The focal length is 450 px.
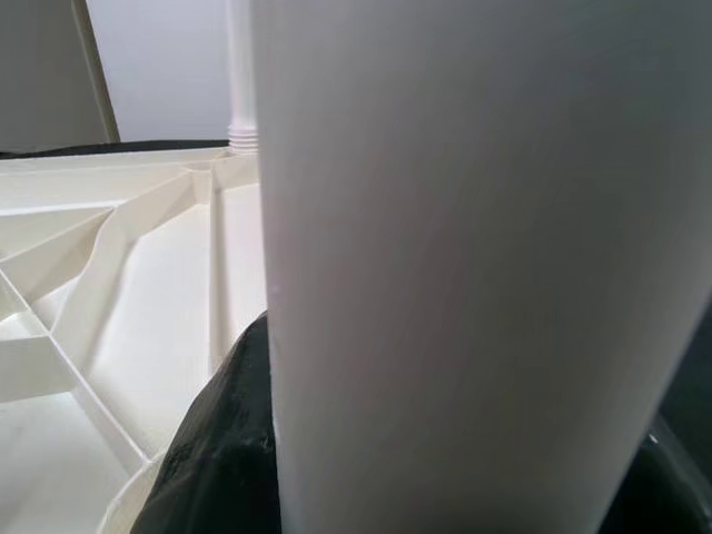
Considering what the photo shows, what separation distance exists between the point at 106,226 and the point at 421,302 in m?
0.331

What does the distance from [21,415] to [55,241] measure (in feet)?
0.498

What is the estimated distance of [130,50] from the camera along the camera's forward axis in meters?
0.620

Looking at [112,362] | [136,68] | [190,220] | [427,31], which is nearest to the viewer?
[427,31]

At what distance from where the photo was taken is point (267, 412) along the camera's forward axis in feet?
0.205

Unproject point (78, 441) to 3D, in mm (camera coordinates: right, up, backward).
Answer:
(-102, -66, -166)

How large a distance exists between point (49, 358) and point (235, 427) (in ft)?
0.576

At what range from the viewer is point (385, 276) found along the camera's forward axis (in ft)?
0.174

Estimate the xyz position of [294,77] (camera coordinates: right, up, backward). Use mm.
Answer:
(-7, 21, -51)

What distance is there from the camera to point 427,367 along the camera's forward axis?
2.21 inches

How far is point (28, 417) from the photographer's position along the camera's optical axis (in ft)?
0.580

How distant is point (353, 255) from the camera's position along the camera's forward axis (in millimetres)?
54

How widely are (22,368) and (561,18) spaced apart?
0.226 meters

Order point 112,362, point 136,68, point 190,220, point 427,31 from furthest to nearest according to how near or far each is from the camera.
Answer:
point 136,68, point 190,220, point 112,362, point 427,31

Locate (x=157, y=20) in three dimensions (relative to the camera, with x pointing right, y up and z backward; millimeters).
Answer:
(-263, 320, -599)

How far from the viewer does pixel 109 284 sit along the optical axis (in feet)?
0.880

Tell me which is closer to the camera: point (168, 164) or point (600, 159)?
point (600, 159)

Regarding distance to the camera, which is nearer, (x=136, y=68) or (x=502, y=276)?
(x=502, y=276)

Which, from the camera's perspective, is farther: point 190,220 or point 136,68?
point 136,68

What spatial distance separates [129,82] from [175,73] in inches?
2.78

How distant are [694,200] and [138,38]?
0.716 metres

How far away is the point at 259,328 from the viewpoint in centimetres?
7.9

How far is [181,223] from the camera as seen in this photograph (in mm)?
360
